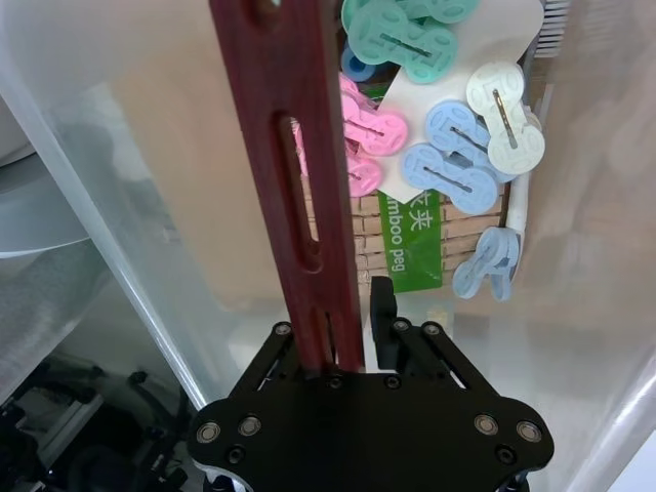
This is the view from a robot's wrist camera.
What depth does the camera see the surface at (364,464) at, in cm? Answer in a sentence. The z-distance from the camera to the surface at (364,464) is 9.9 centimetres.
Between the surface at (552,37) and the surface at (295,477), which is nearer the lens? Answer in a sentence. Of the surface at (295,477) and the surface at (552,37), the lower depth value goes to the surface at (295,477).
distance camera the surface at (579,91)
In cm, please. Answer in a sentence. The scene depth at the surface at (579,91) is 20.3 centimetres.
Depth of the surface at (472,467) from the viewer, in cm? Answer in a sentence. The camera is separated from the surface at (472,467) by 9.7 centimetres.
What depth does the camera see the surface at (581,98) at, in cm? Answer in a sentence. As far as I can tell, the surface at (581,98) is 20.5 centimetres from the camera.
